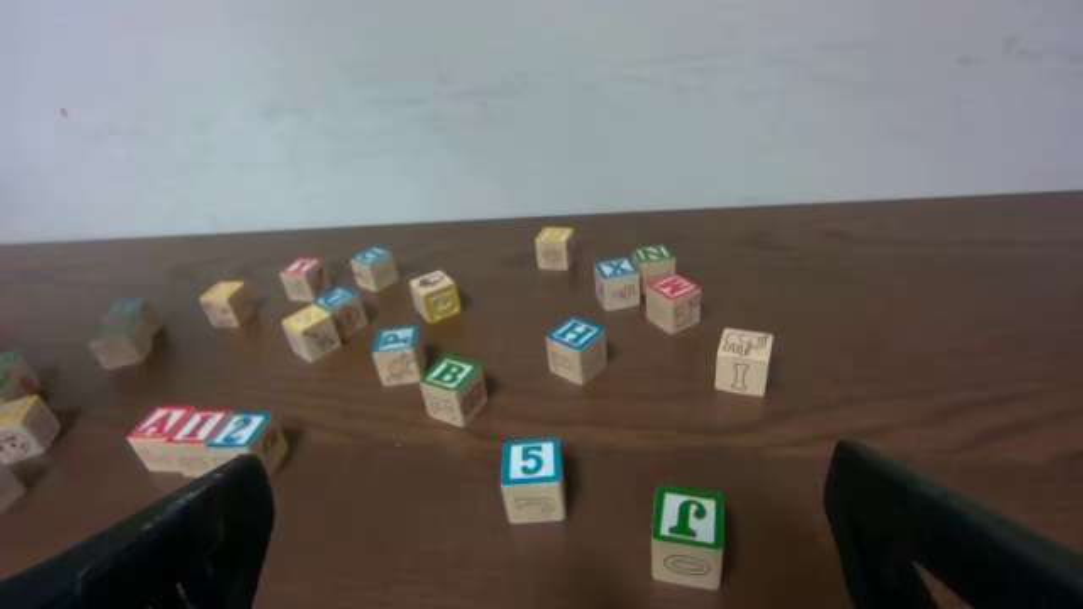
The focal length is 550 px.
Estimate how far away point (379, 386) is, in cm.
39.9
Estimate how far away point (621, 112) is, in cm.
55.1
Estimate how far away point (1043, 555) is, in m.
0.06
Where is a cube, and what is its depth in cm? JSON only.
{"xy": [747, 345], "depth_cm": 33.6}
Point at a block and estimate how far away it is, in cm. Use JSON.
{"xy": [689, 508], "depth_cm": 24.5}
